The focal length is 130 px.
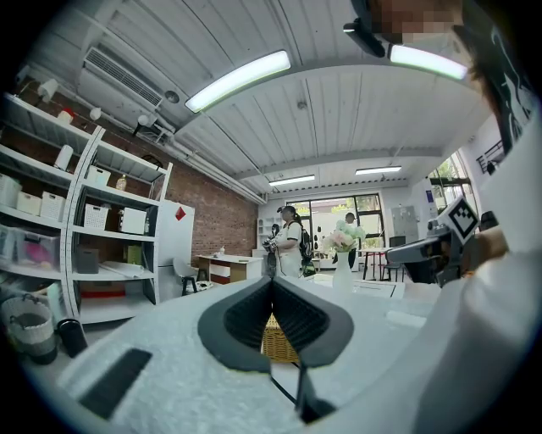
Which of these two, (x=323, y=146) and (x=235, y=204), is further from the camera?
(x=235, y=204)

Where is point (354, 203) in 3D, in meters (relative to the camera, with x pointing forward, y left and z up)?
(4.237, -3.081, 0.424)

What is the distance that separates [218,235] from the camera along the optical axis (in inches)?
121.27

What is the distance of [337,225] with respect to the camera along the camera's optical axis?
0.585 meters

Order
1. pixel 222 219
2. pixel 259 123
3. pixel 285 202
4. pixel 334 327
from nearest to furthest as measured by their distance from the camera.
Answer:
pixel 334 327 < pixel 259 123 < pixel 222 219 < pixel 285 202

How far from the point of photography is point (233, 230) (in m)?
3.671

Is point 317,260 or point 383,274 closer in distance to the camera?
point 383,274

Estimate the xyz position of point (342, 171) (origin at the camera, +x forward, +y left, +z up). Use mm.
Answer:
(3367, -2095, 1258)

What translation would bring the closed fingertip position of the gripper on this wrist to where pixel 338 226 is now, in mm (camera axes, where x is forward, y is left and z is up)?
(470, -320, -7)

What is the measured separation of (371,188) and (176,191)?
19.246 ft

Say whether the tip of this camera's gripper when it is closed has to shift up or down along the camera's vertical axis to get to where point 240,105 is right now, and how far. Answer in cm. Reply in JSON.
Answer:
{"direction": "up", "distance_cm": 167.8}

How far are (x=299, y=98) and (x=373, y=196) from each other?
174.85 inches

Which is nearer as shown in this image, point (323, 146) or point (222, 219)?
point (323, 146)

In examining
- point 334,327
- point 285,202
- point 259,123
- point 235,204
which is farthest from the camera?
point 285,202

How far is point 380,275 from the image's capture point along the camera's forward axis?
6.911ft

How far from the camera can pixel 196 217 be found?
252.7 cm

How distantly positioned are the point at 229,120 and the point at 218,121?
20.8 centimetres

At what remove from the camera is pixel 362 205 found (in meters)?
4.160

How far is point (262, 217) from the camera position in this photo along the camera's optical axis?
5.115 m

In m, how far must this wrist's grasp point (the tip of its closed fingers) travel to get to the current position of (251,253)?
4.620

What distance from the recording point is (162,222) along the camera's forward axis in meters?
1.327

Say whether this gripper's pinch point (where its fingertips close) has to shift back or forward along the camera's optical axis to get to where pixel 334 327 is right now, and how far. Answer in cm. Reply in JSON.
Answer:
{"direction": "back", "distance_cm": 5.9}

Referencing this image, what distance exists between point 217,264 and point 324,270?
350.3 cm

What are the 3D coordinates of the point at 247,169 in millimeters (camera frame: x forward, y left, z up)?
(3381, 644, 1227)

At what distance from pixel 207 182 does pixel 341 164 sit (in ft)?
10.504

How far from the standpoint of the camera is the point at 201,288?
1302 mm

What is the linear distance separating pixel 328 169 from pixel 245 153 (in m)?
2.263
